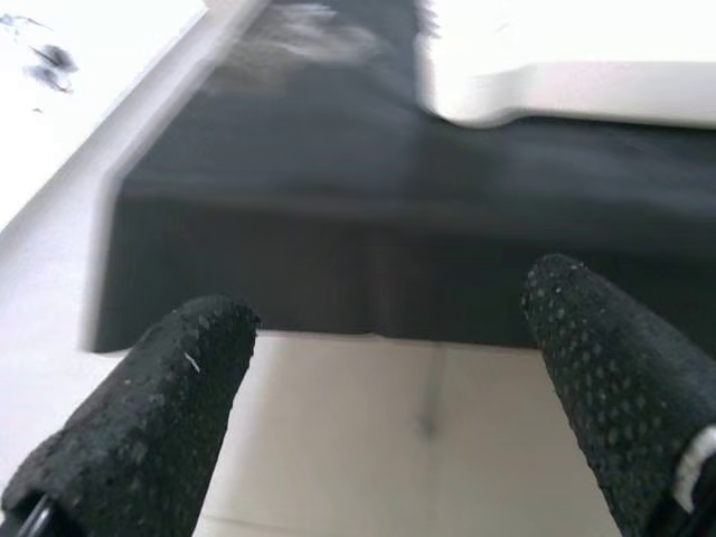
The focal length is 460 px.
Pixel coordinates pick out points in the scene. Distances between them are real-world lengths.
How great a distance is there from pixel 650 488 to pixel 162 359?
0.071 metres

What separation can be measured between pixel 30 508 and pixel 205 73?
28.8 centimetres

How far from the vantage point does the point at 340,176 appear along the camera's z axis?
0.224 m

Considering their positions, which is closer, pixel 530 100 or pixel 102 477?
pixel 102 477

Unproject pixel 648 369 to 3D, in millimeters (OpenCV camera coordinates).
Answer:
(38, 14, 64)

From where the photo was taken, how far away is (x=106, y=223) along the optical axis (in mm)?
212

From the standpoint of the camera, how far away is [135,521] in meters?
0.058

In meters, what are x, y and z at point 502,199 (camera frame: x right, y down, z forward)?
(0.059, -0.033, 0.209)

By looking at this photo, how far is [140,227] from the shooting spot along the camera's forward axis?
0.211m

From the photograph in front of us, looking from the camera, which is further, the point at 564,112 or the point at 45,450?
the point at 564,112

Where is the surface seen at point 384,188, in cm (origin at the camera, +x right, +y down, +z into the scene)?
(0.5, -4.0, 21.7)

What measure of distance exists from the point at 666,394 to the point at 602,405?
12mm

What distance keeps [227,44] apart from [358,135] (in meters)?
0.146

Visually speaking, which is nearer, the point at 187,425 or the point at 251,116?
the point at 187,425

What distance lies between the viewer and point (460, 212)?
0.677ft

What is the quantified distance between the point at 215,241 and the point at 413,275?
0.093 metres

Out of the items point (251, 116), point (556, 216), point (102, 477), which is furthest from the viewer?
point (251, 116)

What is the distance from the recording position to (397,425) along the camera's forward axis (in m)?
0.818

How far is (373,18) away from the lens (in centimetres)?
32.8

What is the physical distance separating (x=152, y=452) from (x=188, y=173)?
186 mm

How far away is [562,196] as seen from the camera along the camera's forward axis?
0.207 metres

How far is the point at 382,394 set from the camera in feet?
2.783

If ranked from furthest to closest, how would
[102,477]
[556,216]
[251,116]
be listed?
[251,116]
[556,216]
[102,477]
